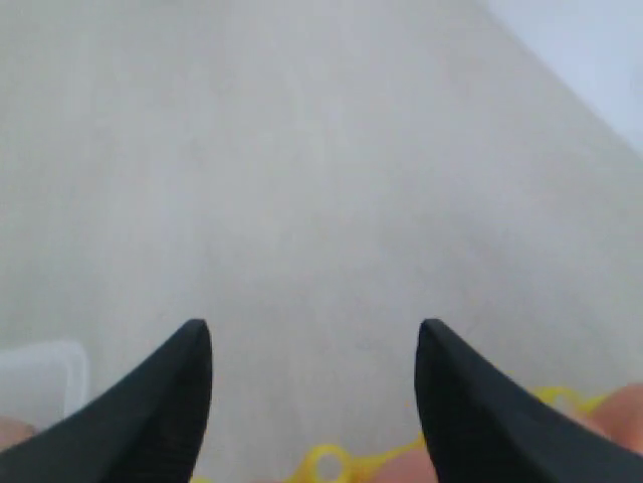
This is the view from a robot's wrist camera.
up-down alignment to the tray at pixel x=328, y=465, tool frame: 10 centimetres down
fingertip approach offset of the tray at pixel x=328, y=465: 6 centimetres
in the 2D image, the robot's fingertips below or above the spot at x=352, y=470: above
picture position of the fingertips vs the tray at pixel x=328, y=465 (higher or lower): higher
